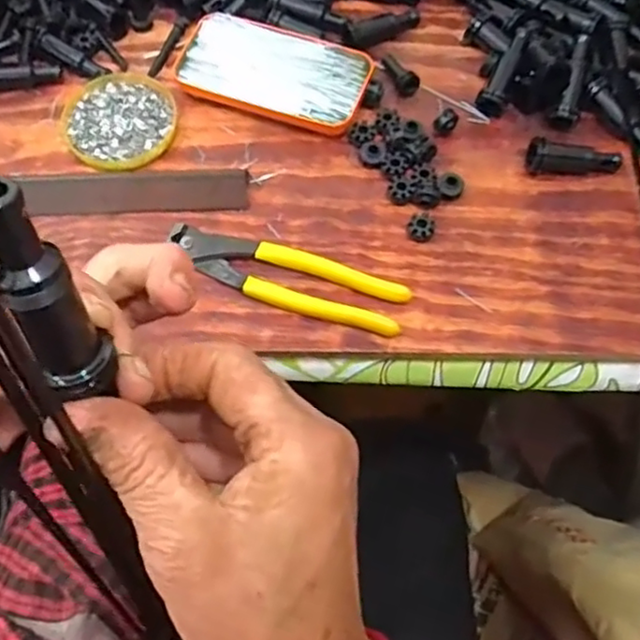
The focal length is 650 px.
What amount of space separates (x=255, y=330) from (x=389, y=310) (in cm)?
9.2

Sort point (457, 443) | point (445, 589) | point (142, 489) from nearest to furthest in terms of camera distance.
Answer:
point (142, 489)
point (445, 589)
point (457, 443)

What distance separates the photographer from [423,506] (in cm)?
60.4

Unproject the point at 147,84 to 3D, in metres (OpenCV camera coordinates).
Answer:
(-0.136, -0.185, 0.512)

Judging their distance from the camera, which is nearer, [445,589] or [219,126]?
[219,126]

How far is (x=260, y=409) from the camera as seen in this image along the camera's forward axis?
0.204 metres

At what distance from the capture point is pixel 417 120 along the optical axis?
50.2 cm

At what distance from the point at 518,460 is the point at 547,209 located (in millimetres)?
767

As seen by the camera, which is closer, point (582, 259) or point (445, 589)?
point (582, 259)

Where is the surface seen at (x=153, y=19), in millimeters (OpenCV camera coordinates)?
(-140, -253, 548)

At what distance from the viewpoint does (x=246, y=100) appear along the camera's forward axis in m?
0.507

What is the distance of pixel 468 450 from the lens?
1.183m

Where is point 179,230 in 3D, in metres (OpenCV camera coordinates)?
(-0.097, -0.062, 0.451)

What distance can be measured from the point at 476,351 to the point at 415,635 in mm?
265

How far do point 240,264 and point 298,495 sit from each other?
0.890 feet

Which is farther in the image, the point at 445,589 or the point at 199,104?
the point at 445,589

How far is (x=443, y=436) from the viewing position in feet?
3.931

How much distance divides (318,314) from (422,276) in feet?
0.258

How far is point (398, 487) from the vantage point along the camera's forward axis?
628mm

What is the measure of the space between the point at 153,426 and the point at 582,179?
0.401m

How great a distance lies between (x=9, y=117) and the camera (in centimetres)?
50.8

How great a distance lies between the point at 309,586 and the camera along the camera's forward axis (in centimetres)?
19.4

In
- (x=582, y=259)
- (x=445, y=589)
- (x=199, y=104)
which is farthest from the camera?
(x=445, y=589)
